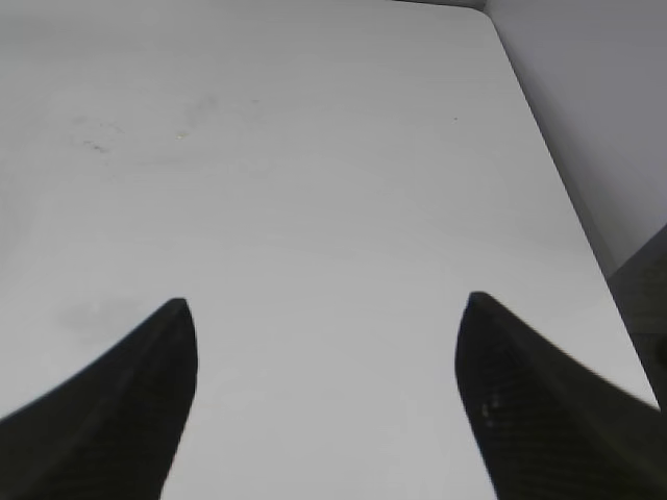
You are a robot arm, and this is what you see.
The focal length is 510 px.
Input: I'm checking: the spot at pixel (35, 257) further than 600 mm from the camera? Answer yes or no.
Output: no
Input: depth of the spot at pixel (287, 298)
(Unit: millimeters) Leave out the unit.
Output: 360
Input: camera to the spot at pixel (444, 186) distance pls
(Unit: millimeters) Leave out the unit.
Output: 446
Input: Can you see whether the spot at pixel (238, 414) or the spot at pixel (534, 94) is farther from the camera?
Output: spot at pixel (534, 94)
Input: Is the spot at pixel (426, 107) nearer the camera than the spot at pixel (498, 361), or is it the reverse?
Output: spot at pixel (498, 361)
